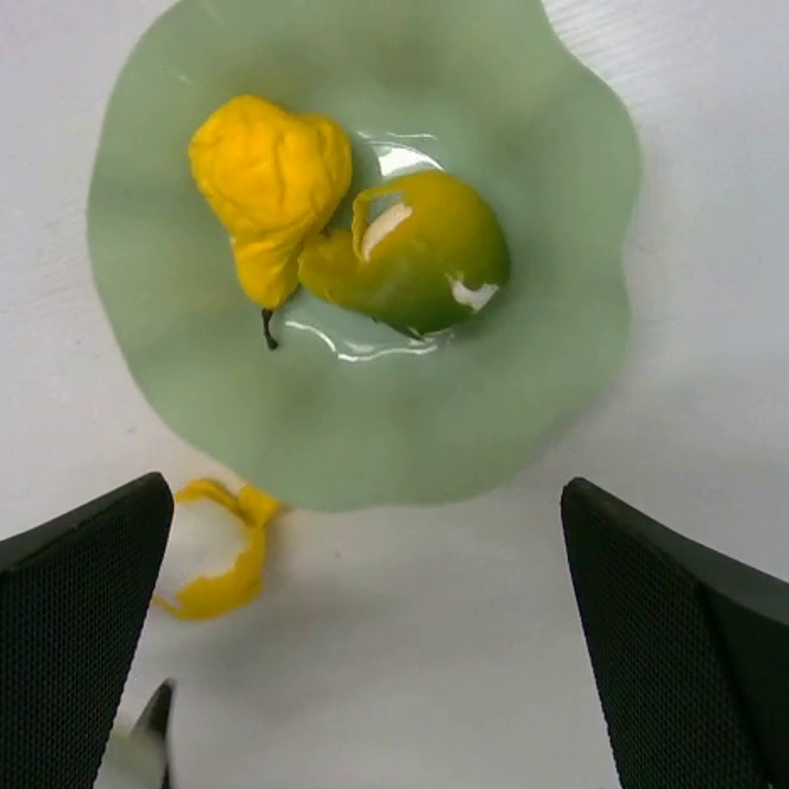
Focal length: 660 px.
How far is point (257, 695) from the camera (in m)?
0.40
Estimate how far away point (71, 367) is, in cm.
37.7
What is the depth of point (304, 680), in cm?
39.3
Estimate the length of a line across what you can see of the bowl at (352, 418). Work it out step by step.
Real size ~ 22.4 cm
Edge pixels: (90, 255), (620, 255)
Size in pixels = 620 - 90 = 530 px
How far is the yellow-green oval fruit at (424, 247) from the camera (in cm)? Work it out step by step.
Real size ~ 6.7 cm
Edge pixels: (356, 310), (481, 196)
Size in pixels = sqrt((481 - 356)**2 + (310 - 196)**2) = 169 px
Depth = focal length * real size / size in pixels = 660 * 6.7 / 169 = 26.2 cm
